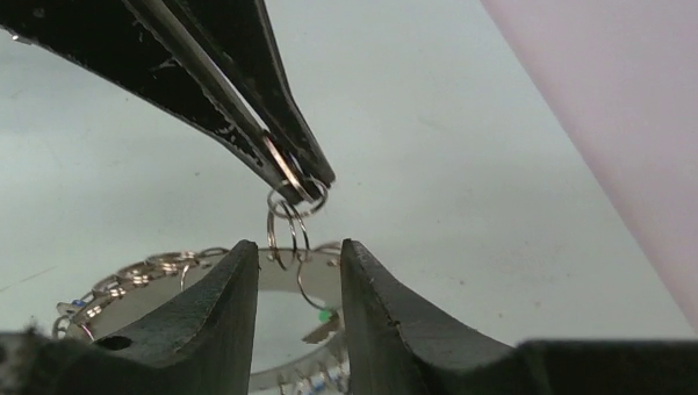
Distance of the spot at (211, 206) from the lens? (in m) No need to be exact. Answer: 0.44
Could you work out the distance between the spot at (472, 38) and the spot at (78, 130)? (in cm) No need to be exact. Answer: 56
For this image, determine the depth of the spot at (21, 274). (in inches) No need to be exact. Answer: 14
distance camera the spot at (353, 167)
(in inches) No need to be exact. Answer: 21
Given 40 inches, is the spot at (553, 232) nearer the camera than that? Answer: Yes
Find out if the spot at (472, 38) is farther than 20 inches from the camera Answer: Yes
